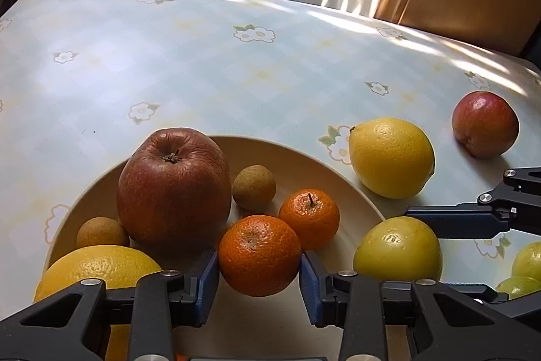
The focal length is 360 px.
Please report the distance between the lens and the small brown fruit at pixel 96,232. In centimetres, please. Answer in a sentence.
The camera is separated from the small brown fruit at pixel 96,232 by 16.5 cm.
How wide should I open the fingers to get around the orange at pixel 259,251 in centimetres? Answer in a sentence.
The span of the orange at pixel 259,251 from edge to edge is 3.4 cm.
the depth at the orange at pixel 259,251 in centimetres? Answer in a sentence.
The camera is separated from the orange at pixel 259,251 by 14.2 cm.
